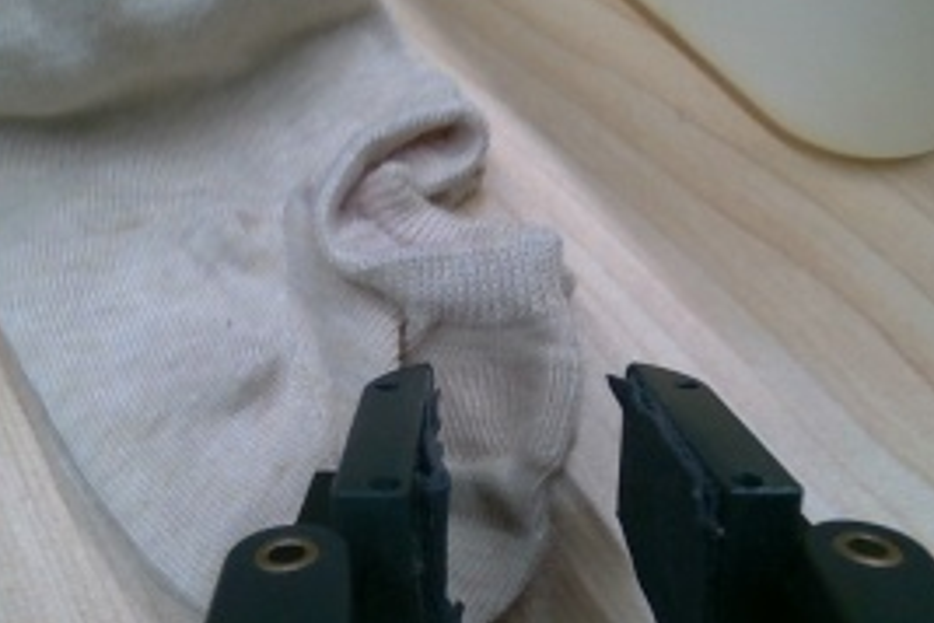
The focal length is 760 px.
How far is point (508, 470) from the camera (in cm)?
9.9
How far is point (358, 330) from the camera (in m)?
0.105
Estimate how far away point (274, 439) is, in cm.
10.4
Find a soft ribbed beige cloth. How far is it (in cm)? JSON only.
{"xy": [222, 155], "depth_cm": 13.2}
